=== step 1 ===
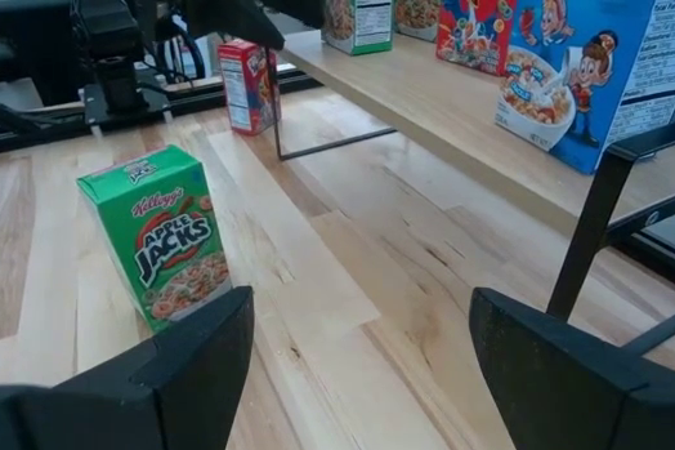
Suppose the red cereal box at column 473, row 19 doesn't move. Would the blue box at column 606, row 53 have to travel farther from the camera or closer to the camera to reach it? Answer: farther
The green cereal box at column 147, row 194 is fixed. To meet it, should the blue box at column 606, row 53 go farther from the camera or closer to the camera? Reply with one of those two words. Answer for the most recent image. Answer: farther
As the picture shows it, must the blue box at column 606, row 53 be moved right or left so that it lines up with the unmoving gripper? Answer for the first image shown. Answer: left
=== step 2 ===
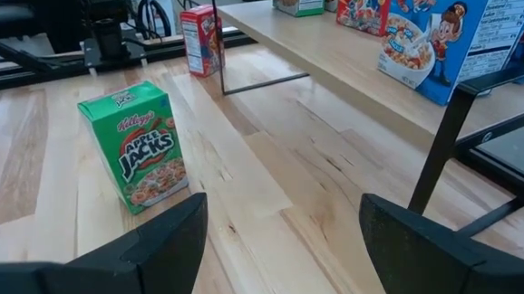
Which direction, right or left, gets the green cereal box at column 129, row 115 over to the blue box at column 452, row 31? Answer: right
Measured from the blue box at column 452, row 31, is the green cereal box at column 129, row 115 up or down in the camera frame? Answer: down
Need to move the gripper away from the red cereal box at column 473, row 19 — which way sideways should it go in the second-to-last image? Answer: left
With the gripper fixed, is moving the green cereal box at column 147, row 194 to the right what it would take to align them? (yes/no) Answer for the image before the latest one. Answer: yes
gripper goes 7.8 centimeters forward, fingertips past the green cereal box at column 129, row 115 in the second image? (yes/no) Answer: no
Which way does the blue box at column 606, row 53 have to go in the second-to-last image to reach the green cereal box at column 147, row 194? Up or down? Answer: down
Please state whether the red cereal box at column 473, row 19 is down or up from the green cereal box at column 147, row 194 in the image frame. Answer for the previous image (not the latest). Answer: up
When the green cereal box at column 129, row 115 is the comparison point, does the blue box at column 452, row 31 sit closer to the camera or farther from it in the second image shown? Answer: closer
